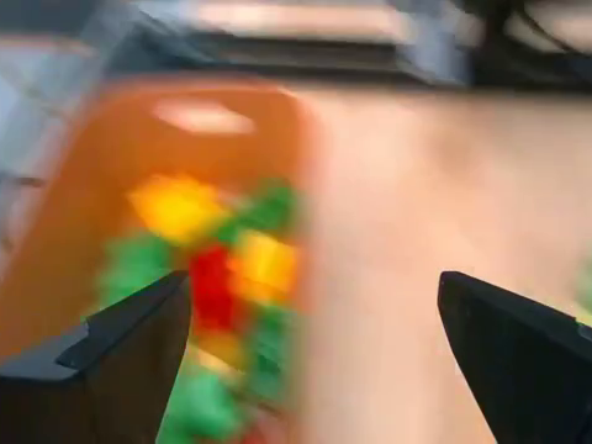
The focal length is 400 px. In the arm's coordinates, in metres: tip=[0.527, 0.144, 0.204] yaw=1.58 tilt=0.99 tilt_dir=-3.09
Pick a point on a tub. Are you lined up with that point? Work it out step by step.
Tub: at (43, 247)
Where the gripper would land, going straight down: (316, 428)
Error right in the image ≈ -0.175 m
Error up in the image ≈ 0.094 m
Image right, in the arm's axes = (cos(yaw), sin(yaw)) = (cos(1.58), sin(1.58)) = (-0.009, 1.000)
Image up, in the arm's axes = (-sin(yaw), cos(yaw)) = (-1.000, -0.009)
Move = error right × image right + error up × image up = -0.175 × (-0.009, 1.000) + 0.094 × (-1.000, -0.009) = (-0.092, -0.176) m
New position = tip + move = (0.527, 0.144) + (-0.092, -0.176) = (0.435, -0.032) m
Distance to move = √((-0.092)² + (-0.176)²) = 0.199 m
Lined up (within 0.02 m)? 0.199 ≥ 0.02, so no
